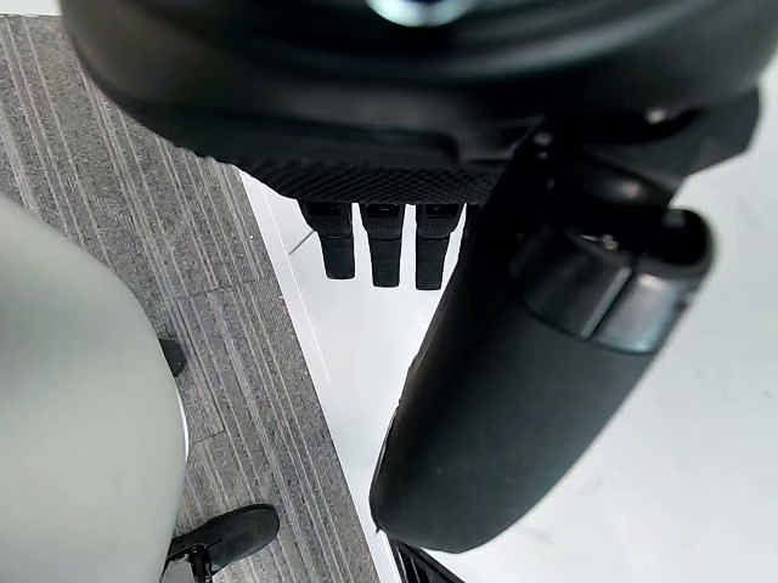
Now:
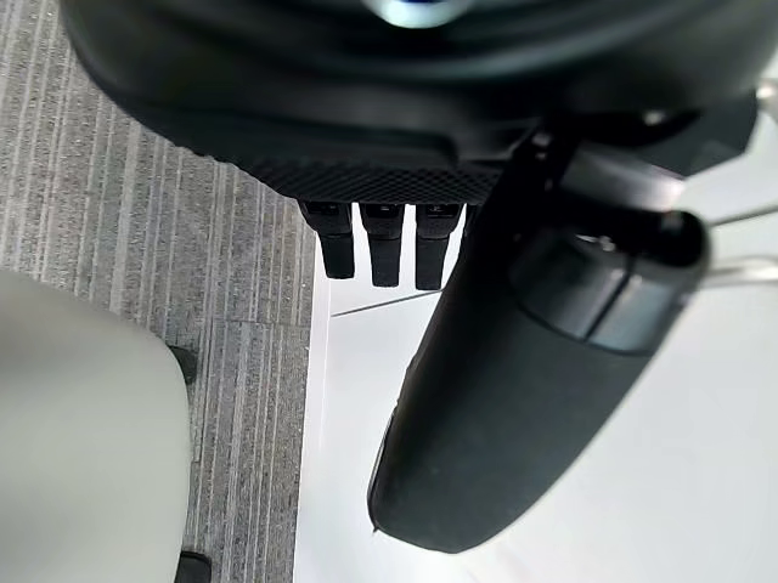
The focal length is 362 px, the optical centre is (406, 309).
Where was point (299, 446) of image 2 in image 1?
[311, 386]
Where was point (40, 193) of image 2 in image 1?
out of view
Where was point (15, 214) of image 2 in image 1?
out of view
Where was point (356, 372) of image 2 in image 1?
[331, 294]
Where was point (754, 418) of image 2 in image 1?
hidden
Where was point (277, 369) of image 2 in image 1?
[261, 326]
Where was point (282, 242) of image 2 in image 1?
[210, 199]
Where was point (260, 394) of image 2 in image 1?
[254, 353]
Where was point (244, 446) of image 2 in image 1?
[260, 403]
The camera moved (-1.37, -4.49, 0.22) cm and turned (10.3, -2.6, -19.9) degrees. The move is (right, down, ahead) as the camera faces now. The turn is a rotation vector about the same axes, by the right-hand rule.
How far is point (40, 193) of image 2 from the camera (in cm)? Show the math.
In image 1: out of view, so can't triangulate
Estimated depth: about 46.8 cm
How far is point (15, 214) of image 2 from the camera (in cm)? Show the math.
In image 1: out of view, so can't triangulate
Estimated depth: about 45.3 cm
